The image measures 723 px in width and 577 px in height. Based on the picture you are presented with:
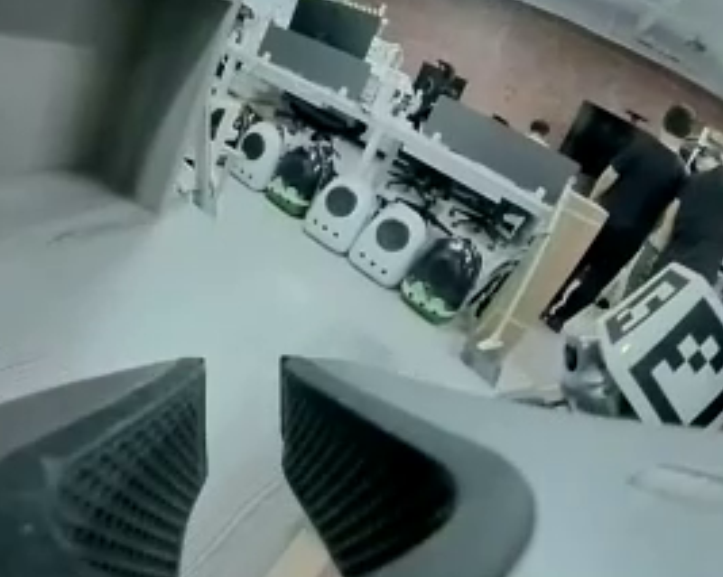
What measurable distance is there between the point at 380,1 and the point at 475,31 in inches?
50.04

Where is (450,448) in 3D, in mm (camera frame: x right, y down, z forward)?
(17, 30, 80)

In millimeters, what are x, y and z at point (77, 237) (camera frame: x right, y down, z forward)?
(-274, -37, 337)

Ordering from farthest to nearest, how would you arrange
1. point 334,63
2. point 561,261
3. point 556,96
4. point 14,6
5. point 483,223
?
point 556,96
point 483,223
point 334,63
point 561,261
point 14,6

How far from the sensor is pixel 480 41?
4455 millimetres

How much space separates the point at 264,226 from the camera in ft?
7.316

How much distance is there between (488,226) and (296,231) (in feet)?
7.506

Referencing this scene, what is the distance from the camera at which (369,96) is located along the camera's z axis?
2.345 metres

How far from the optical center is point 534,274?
2020 millimetres

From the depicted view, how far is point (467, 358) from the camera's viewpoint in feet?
6.993

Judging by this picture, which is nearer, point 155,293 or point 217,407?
point 217,407

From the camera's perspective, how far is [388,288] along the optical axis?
92.11 inches

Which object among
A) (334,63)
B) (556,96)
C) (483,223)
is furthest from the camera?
(556,96)

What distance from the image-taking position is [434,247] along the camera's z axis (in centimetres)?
220.4

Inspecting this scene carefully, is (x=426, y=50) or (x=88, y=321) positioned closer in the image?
(x=88, y=321)

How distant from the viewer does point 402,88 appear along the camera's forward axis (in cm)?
245.4

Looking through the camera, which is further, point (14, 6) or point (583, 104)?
point (583, 104)

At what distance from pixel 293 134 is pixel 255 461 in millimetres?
2704

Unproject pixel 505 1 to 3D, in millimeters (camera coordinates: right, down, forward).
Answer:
(1938, -3232, 4198)

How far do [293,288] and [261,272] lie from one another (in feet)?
0.137

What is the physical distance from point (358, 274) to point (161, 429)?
2.240 meters

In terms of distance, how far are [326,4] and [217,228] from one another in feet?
7.929

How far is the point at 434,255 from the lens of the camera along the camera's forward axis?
7.134 feet
